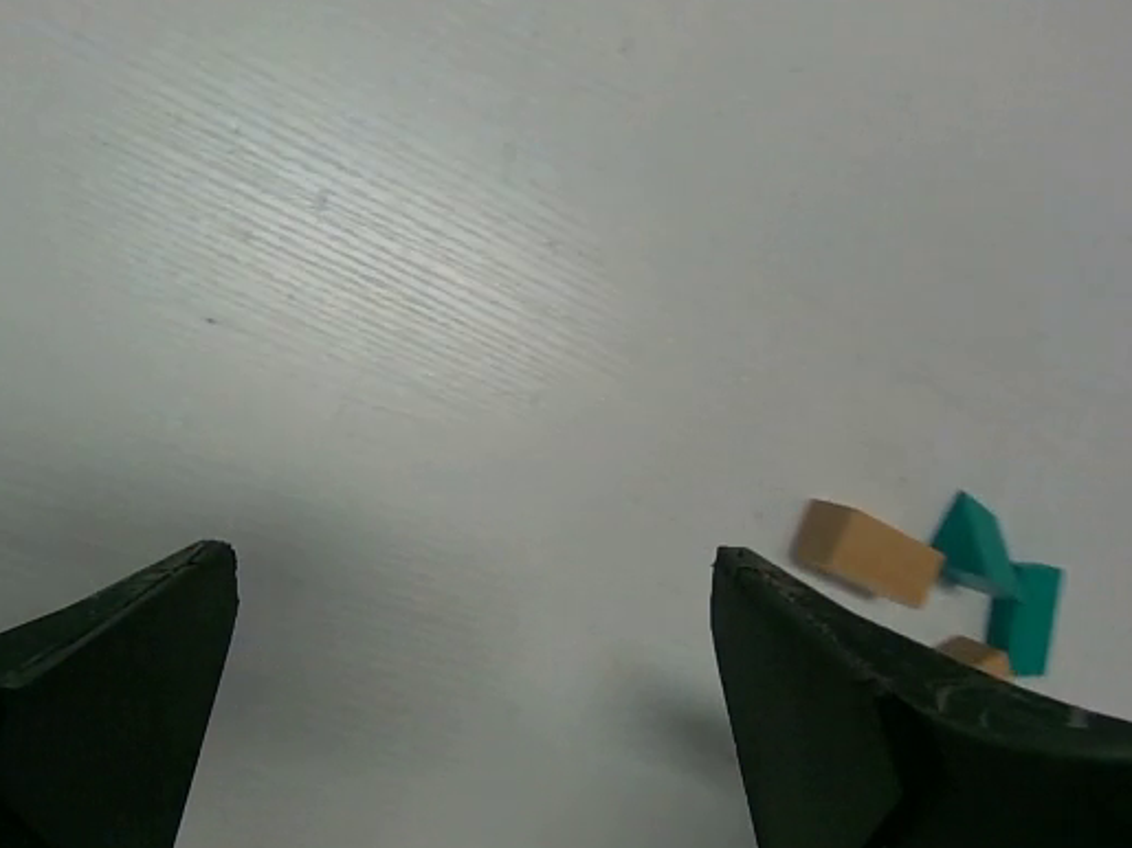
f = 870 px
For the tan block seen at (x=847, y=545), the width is 2.6 centimetres.
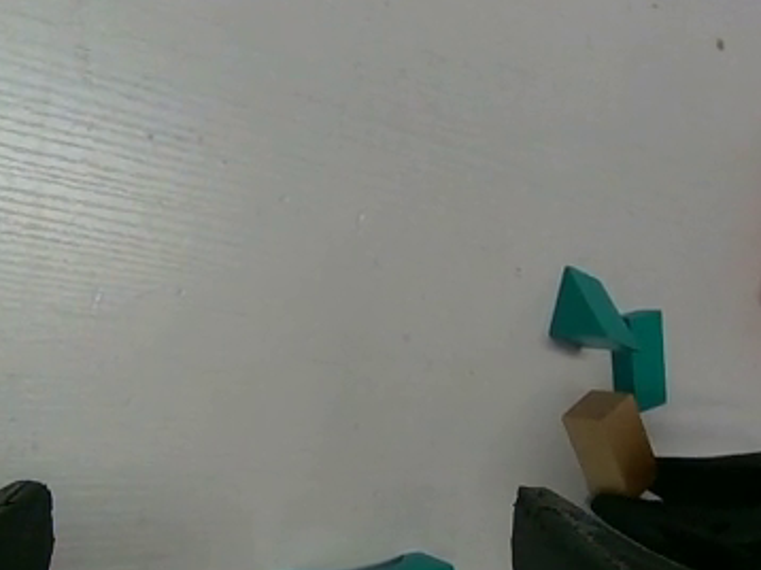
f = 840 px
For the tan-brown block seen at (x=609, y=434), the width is 3.4 centimetres.
